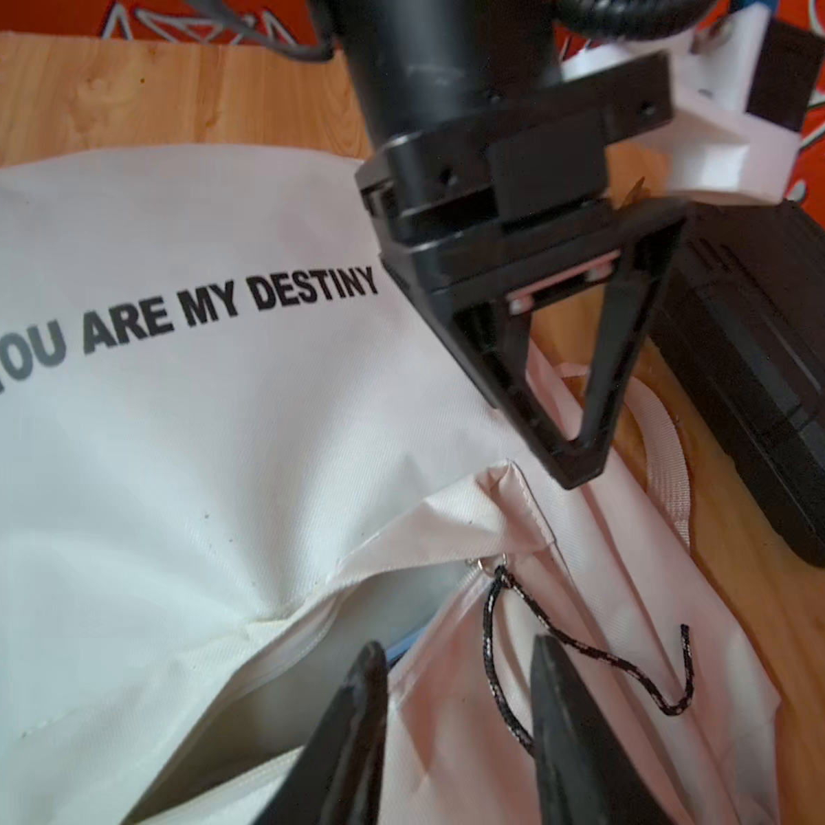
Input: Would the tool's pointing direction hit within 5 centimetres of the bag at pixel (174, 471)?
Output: no
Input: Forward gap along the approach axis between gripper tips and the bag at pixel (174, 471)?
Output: 7.6 centimetres or so.
